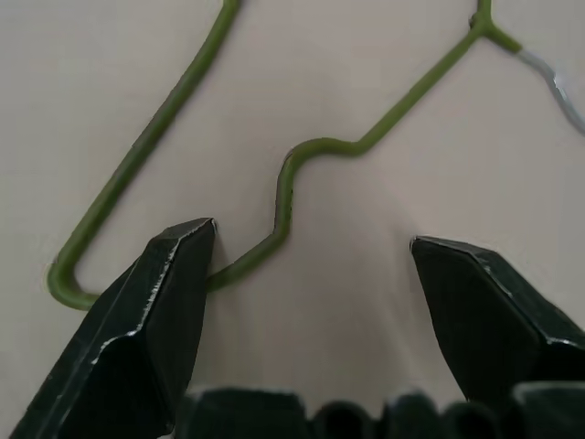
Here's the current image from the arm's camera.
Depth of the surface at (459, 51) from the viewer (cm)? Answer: 14 cm.
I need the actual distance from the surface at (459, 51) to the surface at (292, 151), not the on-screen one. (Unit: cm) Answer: 9 cm.
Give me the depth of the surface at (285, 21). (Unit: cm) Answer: 12 cm.
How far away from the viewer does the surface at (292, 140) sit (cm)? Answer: 12 cm.
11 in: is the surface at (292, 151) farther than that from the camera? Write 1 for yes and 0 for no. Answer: 0
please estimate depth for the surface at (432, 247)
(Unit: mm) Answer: 91 mm.
